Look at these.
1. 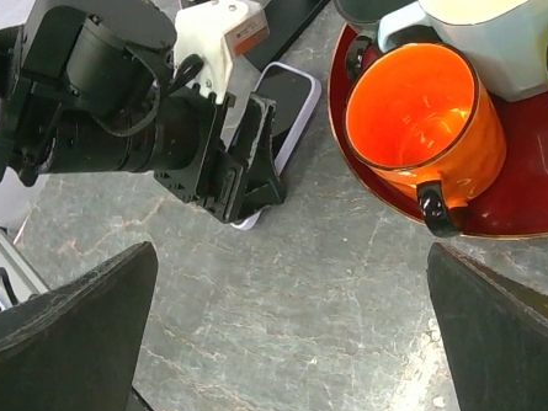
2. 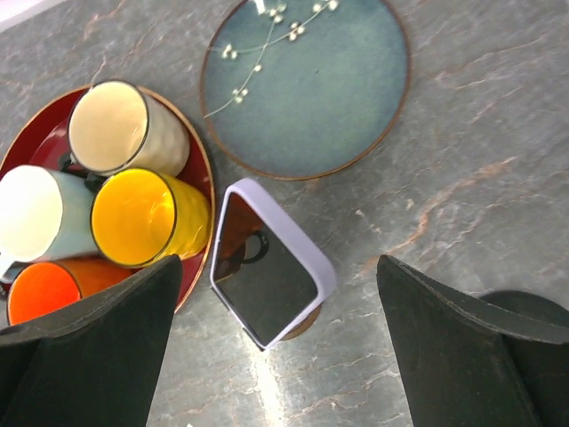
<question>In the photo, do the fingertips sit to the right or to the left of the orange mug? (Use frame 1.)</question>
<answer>left</answer>
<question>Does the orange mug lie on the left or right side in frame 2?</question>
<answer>left</answer>
